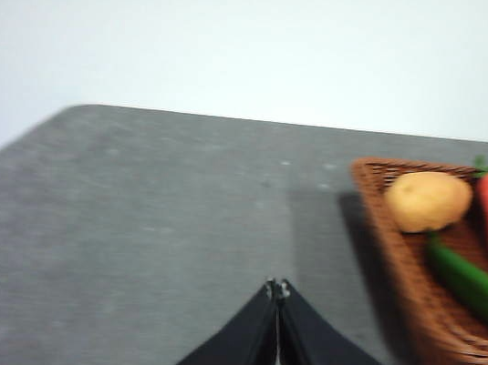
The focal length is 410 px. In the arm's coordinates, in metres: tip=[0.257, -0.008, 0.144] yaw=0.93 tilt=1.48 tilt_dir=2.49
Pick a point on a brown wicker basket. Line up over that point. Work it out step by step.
Brown wicker basket: pixel (408, 263)
Where the gripper would land: below the picture
Offset right in the picture: about 0.101 m
Offset up in the picture: about 0.136 m
Picture right, in the arm's axes = (cos(yaw), sin(yaw)) = (cos(0.93), sin(0.93)) = (0.598, 0.802)
Picture up, in the arm's axes = (-sin(yaw), cos(yaw)) = (-0.802, 0.598)
Move = offset right * picture right + offset up * picture up = 0.101 * (0.598, 0.802) + 0.136 * (-0.802, 0.598) = (-0.049, 0.162) m
New position = tip + move = (0.257, -0.008) + (-0.049, 0.162) = (0.208, 0.154) m
Distance to move = sqrt((-0.049)^2 + 0.162^2) = 0.169 m
Lined up before moving (within 0.02 m)? 0.169 >= 0.02, so no
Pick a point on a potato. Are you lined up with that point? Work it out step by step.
Potato: pixel (429, 200)
Where the gripper would land: below the picture
Offset right in the picture: about 0.155 m
Offset up in the picture: about 0.257 m
Picture right, in the arm's axes = (cos(yaw), sin(yaw)) = (cos(0.93), sin(0.93)) = (0.598, 0.802)
Picture up, in the arm's axes = (-sin(yaw), cos(yaw)) = (-0.802, 0.598)
Move = offset right * picture right + offset up * picture up = 0.155 * (0.598, 0.802) + 0.257 * (-0.802, 0.598) = (-0.113, 0.278) m
New position = tip + move = (0.257, -0.008) + (-0.113, 0.278) = (0.144, 0.270) m
Distance to move = sqrt((-0.113)^2 + 0.278^2) = 0.300 m
Lined up (within 0.02 m)? 0.300 >= 0.02, so no
